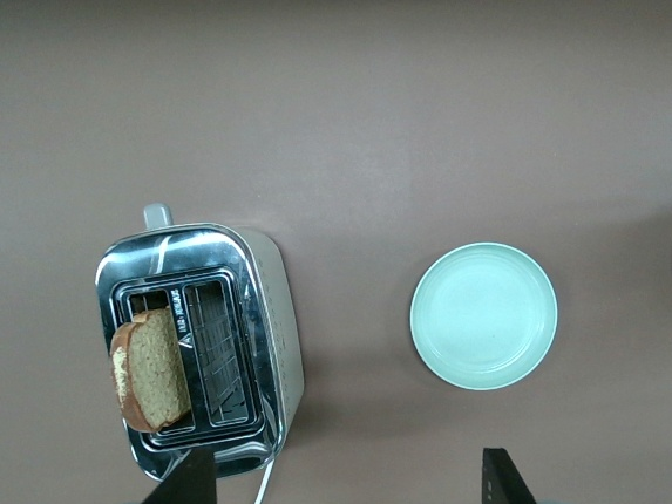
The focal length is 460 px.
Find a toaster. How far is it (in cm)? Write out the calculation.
Location: (219, 276)
Endpoints: (182, 225), (224, 475)
Apparent size = √((224 - 182)² + (475 - 225)²) = 254 px
Physical size ≈ 24.3 cm
Distance from the camera = focal length × physical size / apparent size = 460 × 24.3 / 254 = 44.0 cm
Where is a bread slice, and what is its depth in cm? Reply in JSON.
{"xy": [144, 351], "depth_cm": 40.4}
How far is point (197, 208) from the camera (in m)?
0.595
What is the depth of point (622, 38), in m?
0.601
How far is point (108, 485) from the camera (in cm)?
62.2
